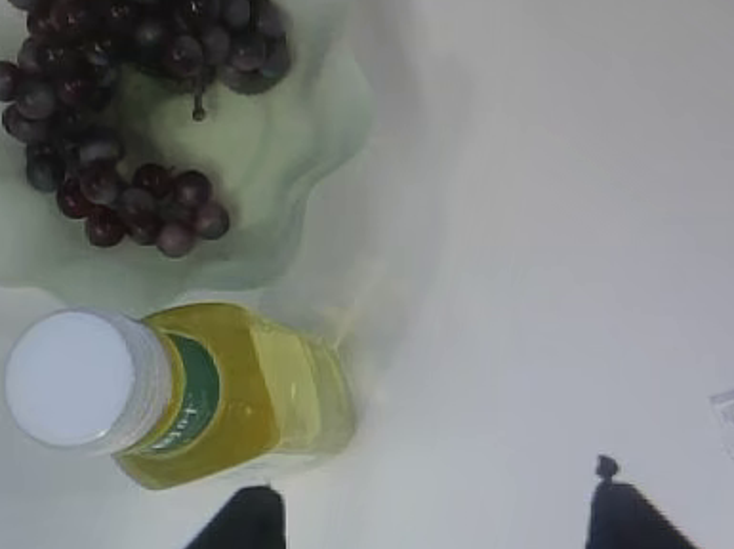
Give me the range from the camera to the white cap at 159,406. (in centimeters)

about 27.3 cm

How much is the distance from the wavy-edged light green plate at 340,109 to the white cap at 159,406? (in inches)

about 8.2 in

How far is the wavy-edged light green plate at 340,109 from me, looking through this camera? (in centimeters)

about 44.1 cm

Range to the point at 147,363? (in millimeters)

about 266 mm

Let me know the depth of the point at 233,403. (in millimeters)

about 316 mm

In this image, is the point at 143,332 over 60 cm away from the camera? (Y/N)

N

